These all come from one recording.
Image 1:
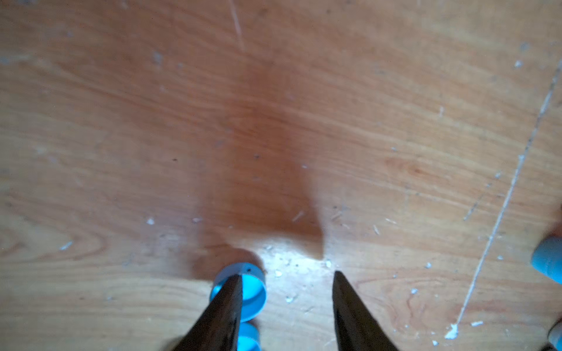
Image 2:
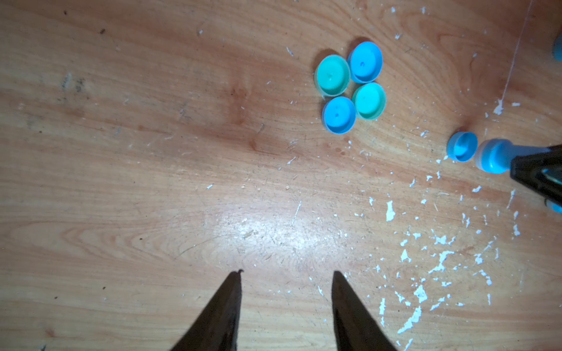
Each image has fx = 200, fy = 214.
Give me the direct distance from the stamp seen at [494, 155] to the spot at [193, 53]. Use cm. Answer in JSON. {"result_cm": 24.7}
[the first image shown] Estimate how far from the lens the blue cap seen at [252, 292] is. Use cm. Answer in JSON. {"result_cm": 9.7}
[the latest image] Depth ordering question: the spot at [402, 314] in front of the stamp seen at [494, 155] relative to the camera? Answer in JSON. {"result": false}
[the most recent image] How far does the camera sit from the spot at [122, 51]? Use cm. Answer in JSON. {"result_cm": 12.4}
